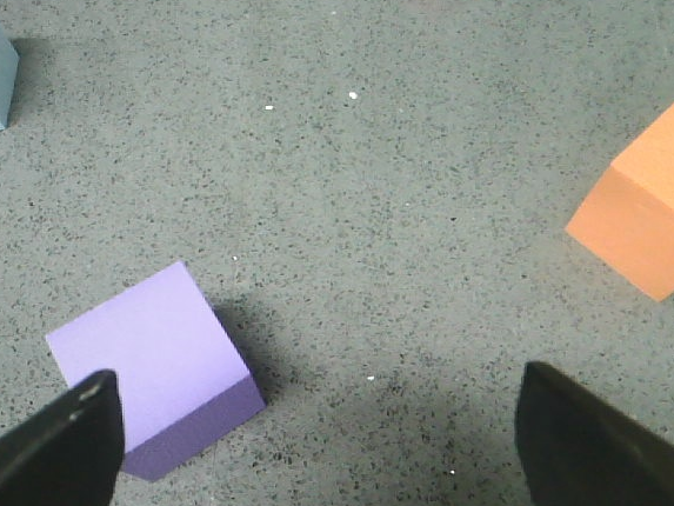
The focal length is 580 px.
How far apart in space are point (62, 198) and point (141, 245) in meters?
0.058

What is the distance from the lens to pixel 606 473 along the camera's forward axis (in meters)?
0.087

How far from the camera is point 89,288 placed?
30.3 centimetres

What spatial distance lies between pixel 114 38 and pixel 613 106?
12.68 inches

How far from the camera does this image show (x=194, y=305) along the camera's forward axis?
0.775 feet

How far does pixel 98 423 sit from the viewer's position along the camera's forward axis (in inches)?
3.99

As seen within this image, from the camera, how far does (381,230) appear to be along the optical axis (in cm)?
32.1

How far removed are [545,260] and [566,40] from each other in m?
0.166

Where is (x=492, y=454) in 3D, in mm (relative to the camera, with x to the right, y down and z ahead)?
(71, 92, 269)

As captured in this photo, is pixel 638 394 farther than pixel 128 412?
Yes

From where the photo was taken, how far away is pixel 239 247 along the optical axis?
1.033ft

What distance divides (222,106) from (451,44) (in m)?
0.155

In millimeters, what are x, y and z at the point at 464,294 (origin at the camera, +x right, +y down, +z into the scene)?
(66, 22, 304)

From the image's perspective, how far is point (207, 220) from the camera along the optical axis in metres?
0.322

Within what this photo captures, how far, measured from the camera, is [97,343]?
22.8 cm

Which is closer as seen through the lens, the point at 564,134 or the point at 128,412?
the point at 128,412

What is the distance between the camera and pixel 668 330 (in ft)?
0.975

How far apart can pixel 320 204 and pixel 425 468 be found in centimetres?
14.9

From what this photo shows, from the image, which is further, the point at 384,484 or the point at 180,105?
the point at 180,105

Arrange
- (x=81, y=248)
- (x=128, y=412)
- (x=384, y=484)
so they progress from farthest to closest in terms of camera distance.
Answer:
1. (x=81, y=248)
2. (x=384, y=484)
3. (x=128, y=412)

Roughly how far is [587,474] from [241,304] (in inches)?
8.91

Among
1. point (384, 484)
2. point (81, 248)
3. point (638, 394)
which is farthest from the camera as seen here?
point (81, 248)

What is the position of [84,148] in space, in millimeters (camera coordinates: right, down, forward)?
(-151, -62, 343)
